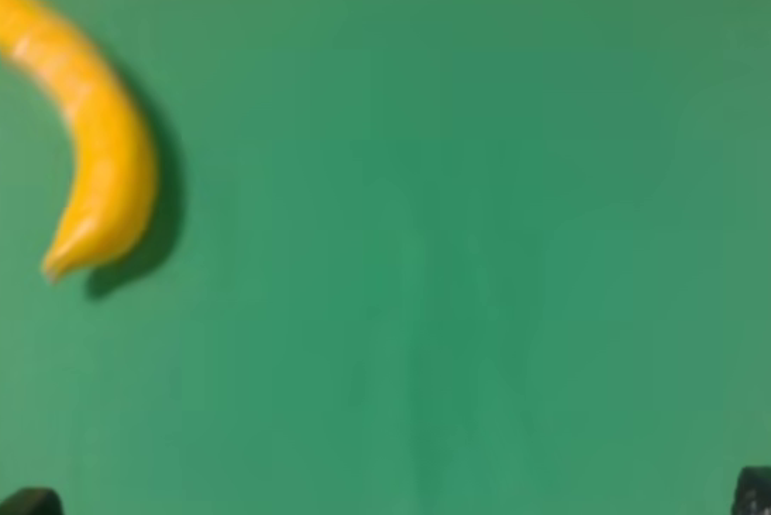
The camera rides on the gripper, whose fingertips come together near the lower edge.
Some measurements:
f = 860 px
Query: What is the forward (approach-axis) distance from the jaw tips to the banana at pixel (106, 213)? Answer in cm. Format: JSON
Result: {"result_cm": 28.4}
Query: How big is the sideways gap from the hand to the banana at pixel (106, 213), and which way? Answer in cm. Format: JSON Use signs: + is right.
Result: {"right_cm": -11.2}
